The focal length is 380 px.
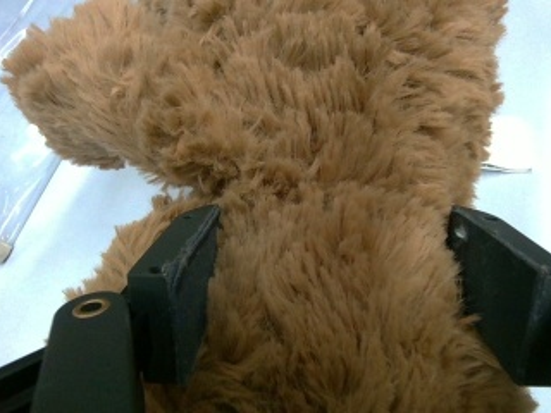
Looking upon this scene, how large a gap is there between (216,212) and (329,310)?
1.47 inches

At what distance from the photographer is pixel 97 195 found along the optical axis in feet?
0.76

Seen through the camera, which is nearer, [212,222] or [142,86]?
[212,222]

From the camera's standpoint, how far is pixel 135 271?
0.07 metres

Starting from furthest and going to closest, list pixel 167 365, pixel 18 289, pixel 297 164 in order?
pixel 18 289
pixel 297 164
pixel 167 365

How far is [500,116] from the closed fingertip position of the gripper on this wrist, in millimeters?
166

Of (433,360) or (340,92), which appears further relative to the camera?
(340,92)

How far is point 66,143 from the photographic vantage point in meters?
0.16

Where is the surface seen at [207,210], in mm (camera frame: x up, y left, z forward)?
(-1, 17, 96)

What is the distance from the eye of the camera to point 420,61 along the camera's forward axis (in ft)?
0.35

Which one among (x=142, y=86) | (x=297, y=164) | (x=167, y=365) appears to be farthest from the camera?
(x=142, y=86)

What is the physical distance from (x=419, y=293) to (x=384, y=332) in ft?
0.04

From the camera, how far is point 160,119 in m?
0.11

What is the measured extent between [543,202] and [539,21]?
0.14m

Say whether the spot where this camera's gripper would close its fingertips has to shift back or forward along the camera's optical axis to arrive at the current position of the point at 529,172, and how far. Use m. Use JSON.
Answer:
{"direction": "forward", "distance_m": 0.083}

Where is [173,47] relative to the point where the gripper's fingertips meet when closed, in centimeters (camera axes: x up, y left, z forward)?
(5.9, 5.0, 0.9)

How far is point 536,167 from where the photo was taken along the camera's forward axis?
196 millimetres

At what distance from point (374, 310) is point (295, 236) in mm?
25

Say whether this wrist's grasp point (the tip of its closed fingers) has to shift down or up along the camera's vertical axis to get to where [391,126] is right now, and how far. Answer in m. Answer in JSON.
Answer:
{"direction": "up", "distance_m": 0.029}

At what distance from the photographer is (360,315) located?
3.24 inches

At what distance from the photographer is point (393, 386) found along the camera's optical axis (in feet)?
0.25

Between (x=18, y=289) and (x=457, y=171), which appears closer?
(x=457, y=171)

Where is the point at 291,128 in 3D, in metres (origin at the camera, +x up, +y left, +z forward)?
(0.021, -0.005, 0.101)

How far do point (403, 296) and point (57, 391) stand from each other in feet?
0.22

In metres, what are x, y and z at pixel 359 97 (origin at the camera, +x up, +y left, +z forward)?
(0.030, -0.023, 0.102)

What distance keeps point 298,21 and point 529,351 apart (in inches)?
3.99

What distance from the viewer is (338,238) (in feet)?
0.29
